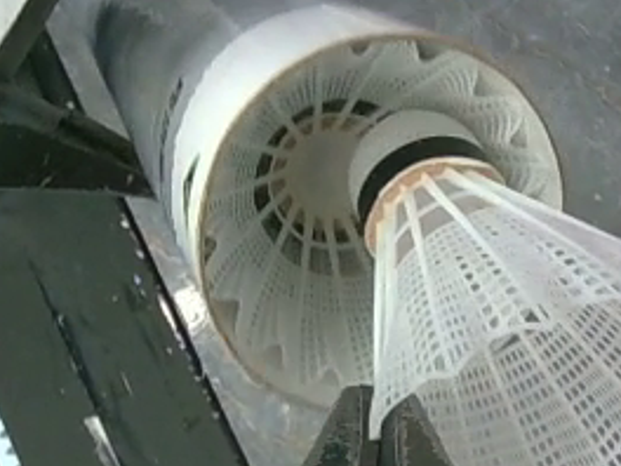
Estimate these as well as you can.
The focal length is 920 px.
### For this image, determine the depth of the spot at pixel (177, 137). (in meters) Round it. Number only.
0.16

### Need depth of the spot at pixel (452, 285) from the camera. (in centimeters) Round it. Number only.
14

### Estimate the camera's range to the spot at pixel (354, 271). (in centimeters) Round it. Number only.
18

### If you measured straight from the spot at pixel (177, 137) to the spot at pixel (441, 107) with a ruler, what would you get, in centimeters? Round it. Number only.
5

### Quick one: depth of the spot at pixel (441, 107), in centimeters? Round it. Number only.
17

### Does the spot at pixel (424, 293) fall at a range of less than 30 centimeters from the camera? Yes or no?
yes

